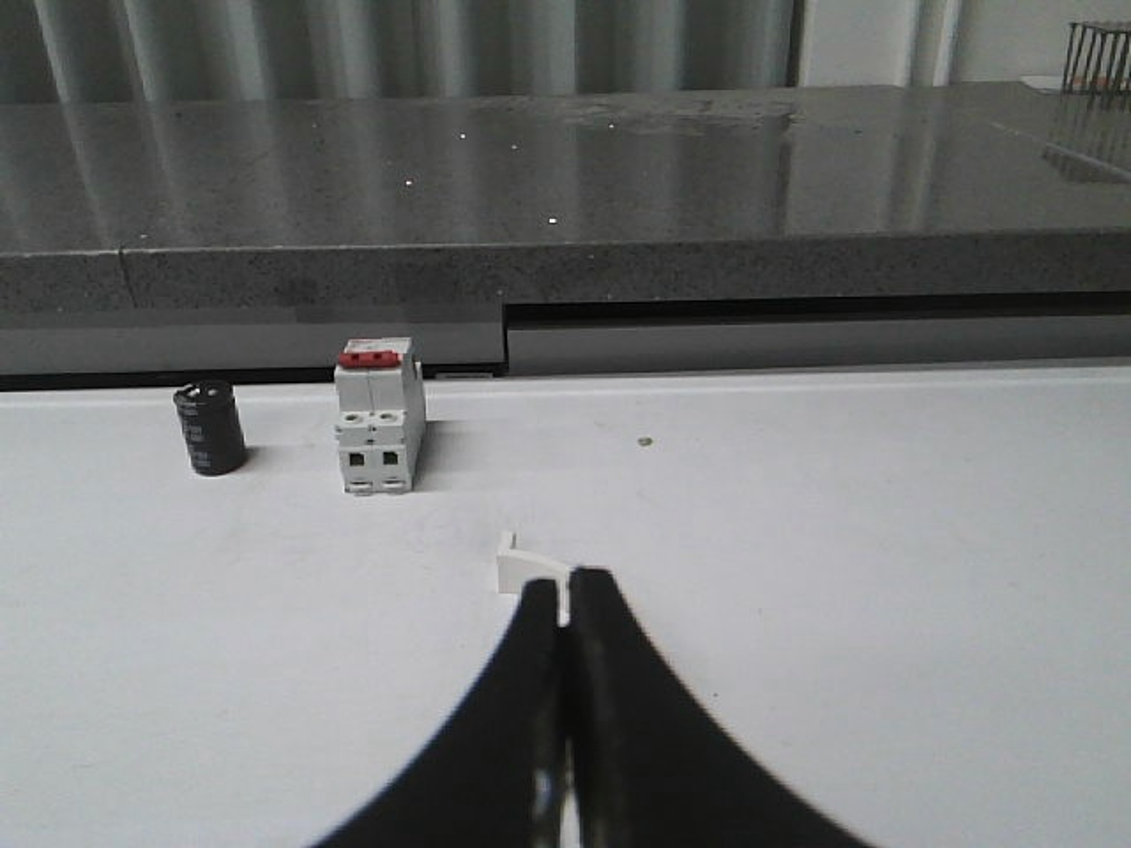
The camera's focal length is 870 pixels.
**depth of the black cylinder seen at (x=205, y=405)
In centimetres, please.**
46.8cm

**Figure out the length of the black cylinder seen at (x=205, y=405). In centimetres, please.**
5.3cm

